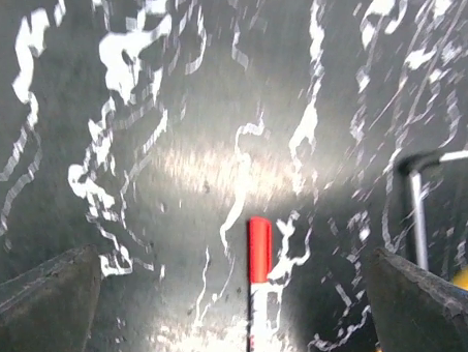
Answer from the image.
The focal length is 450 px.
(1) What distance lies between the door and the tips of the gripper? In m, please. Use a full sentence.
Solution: I can't tell, because I don't see any door.
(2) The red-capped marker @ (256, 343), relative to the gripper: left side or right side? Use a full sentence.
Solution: Horizontally, the red-capped marker @ (256, 343) is offset from the gripper to the right.
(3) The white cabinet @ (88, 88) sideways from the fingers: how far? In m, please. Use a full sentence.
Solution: The camera can't see the white cabinet from here.
